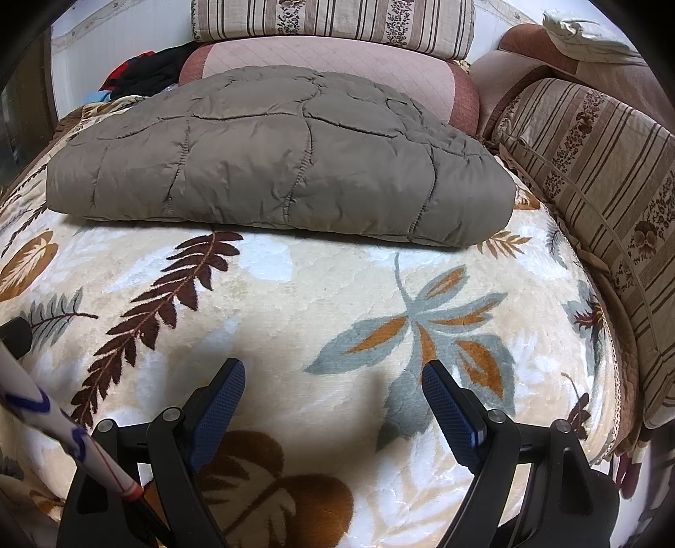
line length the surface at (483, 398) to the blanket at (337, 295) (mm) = 129
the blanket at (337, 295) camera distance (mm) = 188
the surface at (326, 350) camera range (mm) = 160
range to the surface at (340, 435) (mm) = 129
